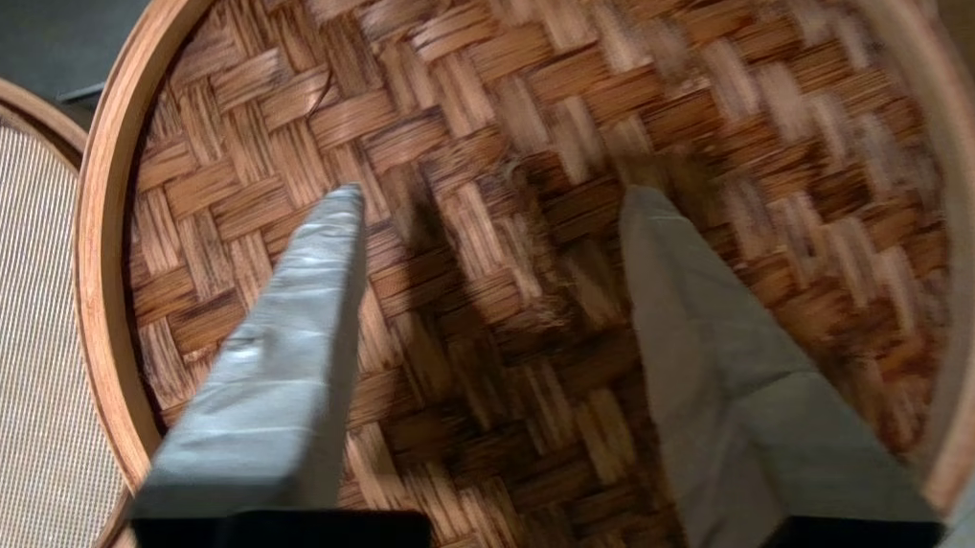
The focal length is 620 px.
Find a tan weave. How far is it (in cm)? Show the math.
Pixel: (532, 32)
Edges: (133, 202), (940, 202)
Span in the image = 940 − 133 = 807 px
Physical span ≈ 24.3 cm
Distance from the camera = focal length × physical span ÷ span in the image = 620 × 24.3 ÷ 807 = 18.7 cm
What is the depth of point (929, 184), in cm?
18.3
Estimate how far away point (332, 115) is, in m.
0.190
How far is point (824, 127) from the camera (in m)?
0.184
